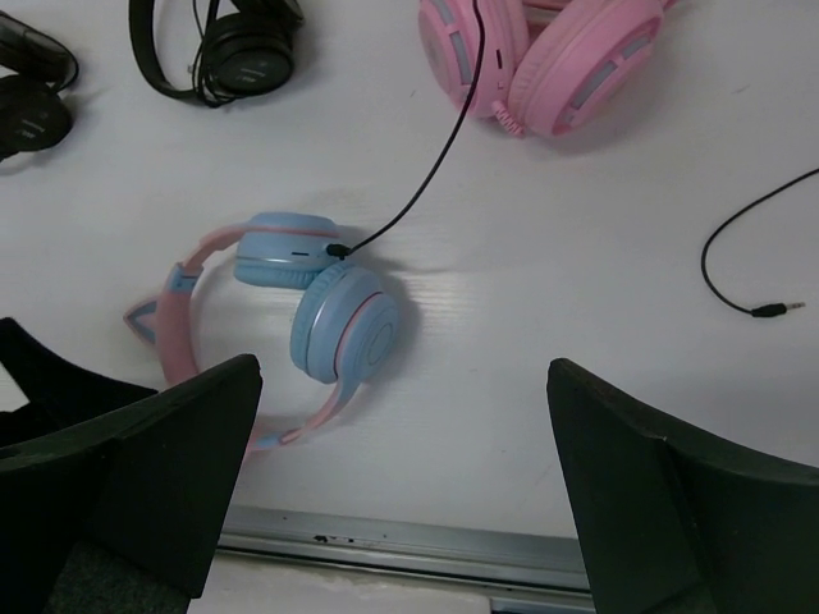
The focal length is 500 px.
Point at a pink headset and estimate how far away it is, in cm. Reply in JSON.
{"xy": [544, 86], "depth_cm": 29.7}
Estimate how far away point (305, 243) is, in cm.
34.6
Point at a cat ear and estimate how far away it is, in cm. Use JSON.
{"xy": [141, 319], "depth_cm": 42.5}
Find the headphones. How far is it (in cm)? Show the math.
Pixel: (35, 120)
Edge pixels: (39, 32), (39, 150)
Apparent size = 150 - 32 = 118 px
True size ~ 10.4 cm
Depth = focal length * true size / apparent size = 500 * 10.4 / 118 = 44.1 cm
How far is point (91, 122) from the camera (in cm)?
48.1
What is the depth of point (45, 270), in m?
0.486
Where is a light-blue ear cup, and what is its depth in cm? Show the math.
Pixel: (271, 259)
Edge pixels: (239, 246), (327, 253)
Apparent size = sqrt((327 - 239)**2 + (253 - 246)**2) = 88 px
True size ~ 6.5 cm
Depth = focal length * true size / apparent size = 500 * 6.5 / 88 = 36.9 cm
